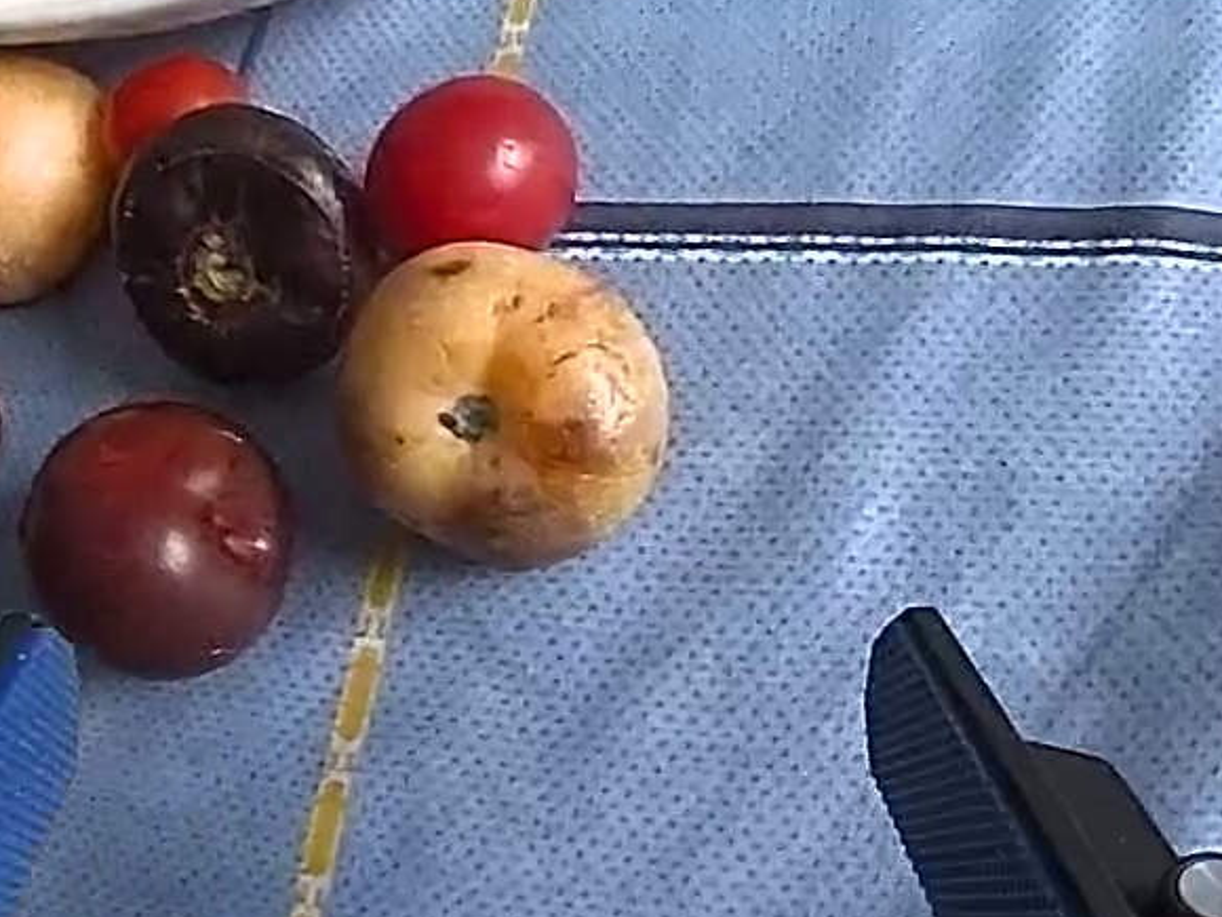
> Which side edge of the frame is the dark red plum farthest from: right or left?
A) left
B) right
B
> On the horizontal interval spanning the centers of the pale yellow fruit at pixel x=504, y=401 and the dark red plum, which end, left or right, is the pale yellow fruit at pixel x=504, y=401 at?
A) left
B) right
B
